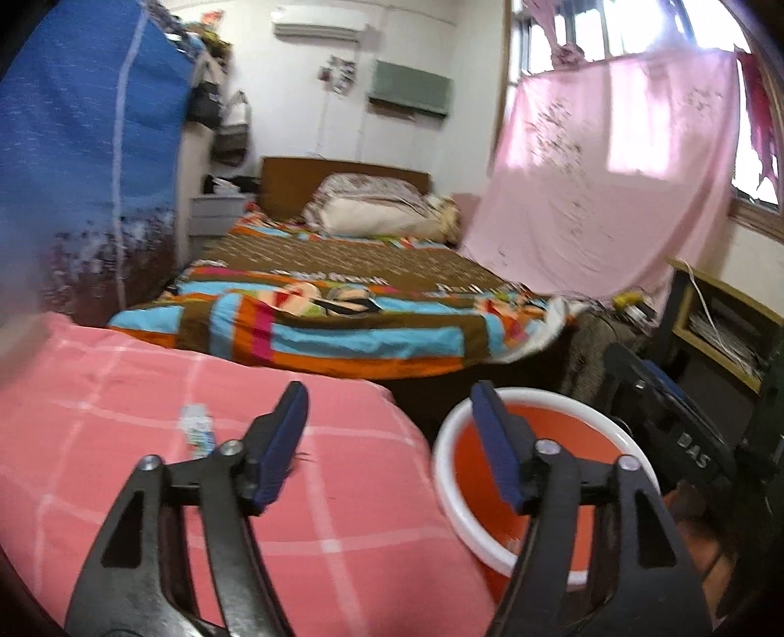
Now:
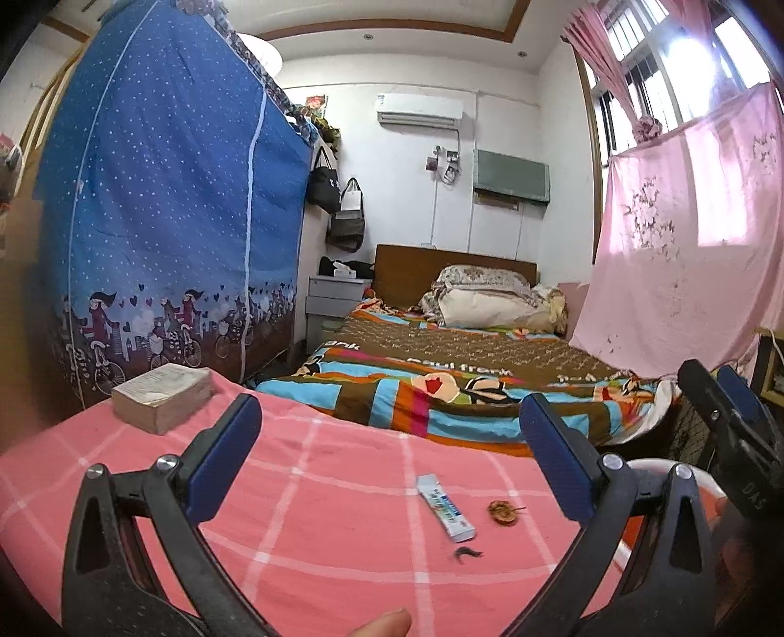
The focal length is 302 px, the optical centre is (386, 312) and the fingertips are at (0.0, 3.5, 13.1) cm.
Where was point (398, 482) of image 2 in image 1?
[172, 414]
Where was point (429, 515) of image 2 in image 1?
[184, 455]
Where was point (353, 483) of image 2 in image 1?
[130, 417]
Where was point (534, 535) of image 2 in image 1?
[313, 494]
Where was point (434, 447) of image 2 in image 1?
[232, 369]
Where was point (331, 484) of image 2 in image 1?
[111, 419]
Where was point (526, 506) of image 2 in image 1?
[316, 451]
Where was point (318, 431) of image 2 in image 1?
[119, 360]
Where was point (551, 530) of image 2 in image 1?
[343, 488]
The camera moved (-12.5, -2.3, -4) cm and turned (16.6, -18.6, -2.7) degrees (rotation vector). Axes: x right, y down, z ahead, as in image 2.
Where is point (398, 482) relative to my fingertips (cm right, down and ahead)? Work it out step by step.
Same point in image 1: (172, 414)
Lens distortion: too large to triangulate
Depth by eye: about 24.4 cm
Right of the camera: about 1.1 cm
Down from the camera: about 15.6 cm
Offset = (right, down, depth) - fingertips = (1.1, 15.6, 24.4) - (0.0, 3.5, 13.1) = (1.1, 12.1, 11.3) cm
Between the fingers? no
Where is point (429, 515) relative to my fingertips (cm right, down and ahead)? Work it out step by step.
Same point in image 1: (184, 455)
Lens distortion: too large to triangulate
Depth by eye: about 20.1 cm
Right of the camera: about 3.5 cm
Down from the camera: about 16.4 cm
Offset = (right, down, depth) - fingertips = (3.5, 16.4, 20.1) - (0.0, 3.5, 13.1) = (3.5, 12.9, 7.0) cm
Between the fingers? no
